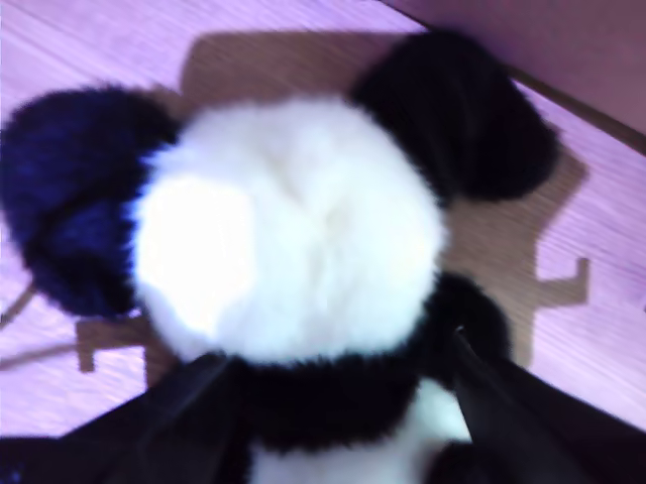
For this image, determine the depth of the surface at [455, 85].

about 5.9in

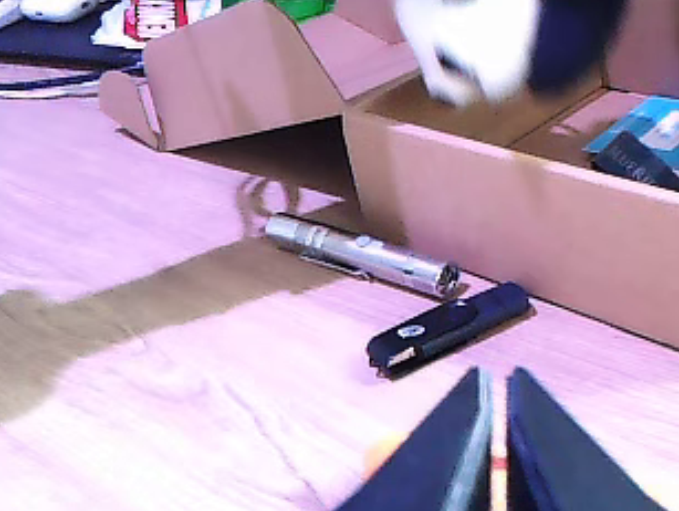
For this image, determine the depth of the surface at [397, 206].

about 18.7in

